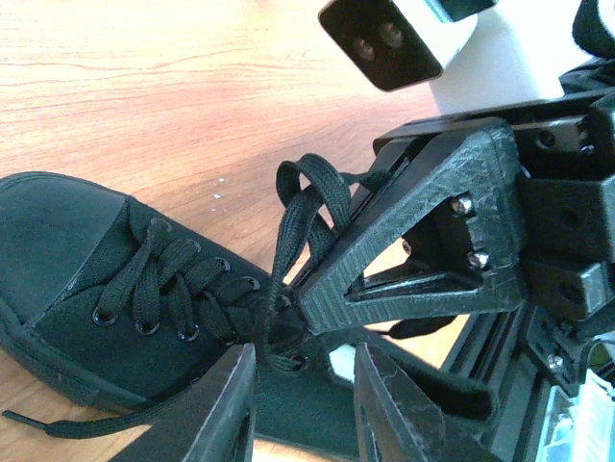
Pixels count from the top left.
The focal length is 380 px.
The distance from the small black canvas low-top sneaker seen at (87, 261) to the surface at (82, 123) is 12 centimetres.
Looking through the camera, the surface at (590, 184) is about 10 centimetres away.
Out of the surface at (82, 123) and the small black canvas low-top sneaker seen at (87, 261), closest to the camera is the small black canvas low-top sneaker seen at (87, 261).
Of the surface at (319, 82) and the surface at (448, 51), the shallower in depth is the surface at (448, 51).
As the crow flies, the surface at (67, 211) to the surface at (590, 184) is 20 centimetres.
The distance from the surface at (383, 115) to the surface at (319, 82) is 9 centimetres.
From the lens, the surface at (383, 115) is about 45 centimetres away.
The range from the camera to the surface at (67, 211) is 17 centimetres.
